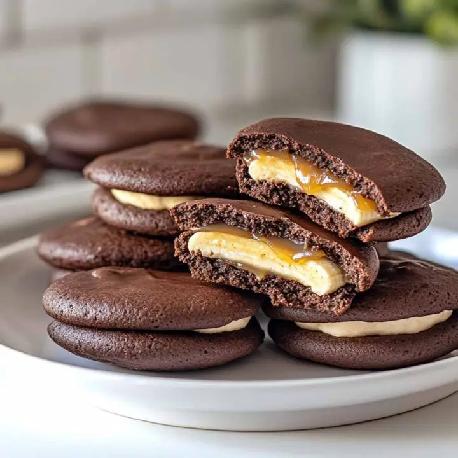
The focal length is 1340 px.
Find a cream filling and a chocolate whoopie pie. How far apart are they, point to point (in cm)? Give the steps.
Cream filling: pixel (378, 326), depth ≈ 46.2 cm
Chocolate whoopie pie: pixel (151, 319), depth ≈ 44.6 cm
Gap in the image plane ≈ 7.8 cm
Depth gap = 46.2 - 44.6 = 1.6 cm
Distance = √(gap in the image plane² + depth gap²) = √(7.8² + 1.6²) = 8.0 cm
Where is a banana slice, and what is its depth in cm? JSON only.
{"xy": [268, 261], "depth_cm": 47.0}
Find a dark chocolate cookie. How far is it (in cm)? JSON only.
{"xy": [145, 299], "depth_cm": 45.0}
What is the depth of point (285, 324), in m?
0.48
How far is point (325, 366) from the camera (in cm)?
46.8
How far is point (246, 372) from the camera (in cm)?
46.5
